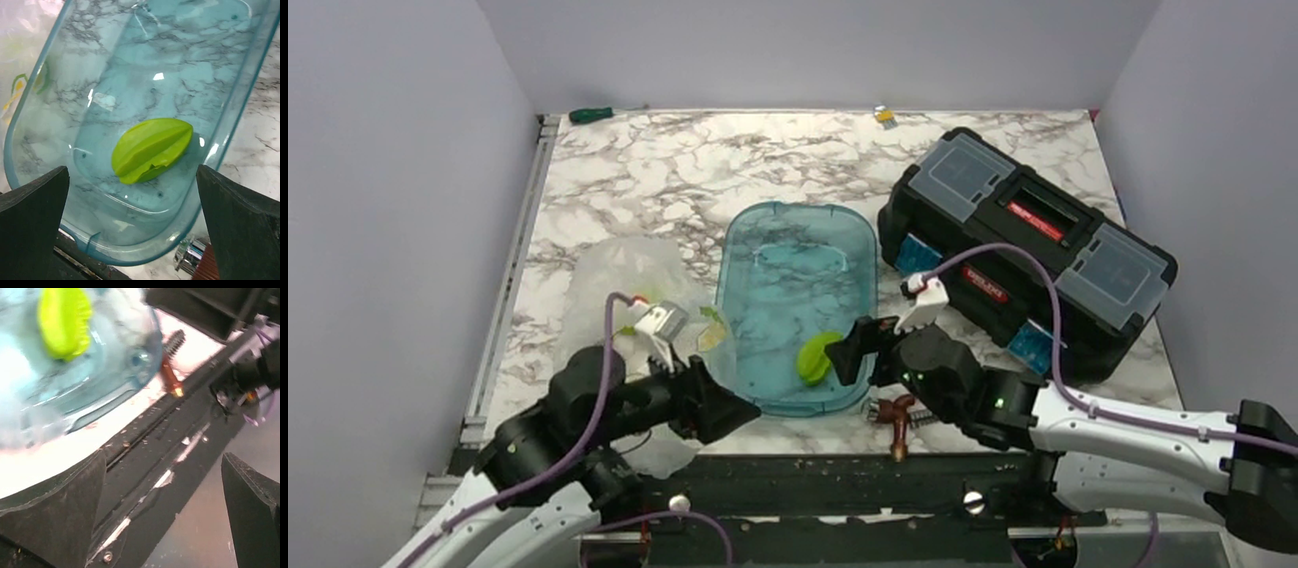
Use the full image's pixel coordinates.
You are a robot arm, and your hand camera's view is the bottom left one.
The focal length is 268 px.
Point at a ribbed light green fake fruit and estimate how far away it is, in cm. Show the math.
Position in the image: (64, 318)
Endpoints: (37, 316), (89, 321)
Apparent span = √((89 - 37)² + (321 - 316)²) = 52 px
True span ≈ 5.4 cm
Depth = focal length · true span / apparent span = 268 · 5.4 / 52 = 27.8 cm
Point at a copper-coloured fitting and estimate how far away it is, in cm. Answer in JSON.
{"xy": [170, 375], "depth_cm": 40.9}
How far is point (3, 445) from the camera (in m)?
0.261
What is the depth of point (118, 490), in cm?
33.8
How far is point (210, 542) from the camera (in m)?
0.430
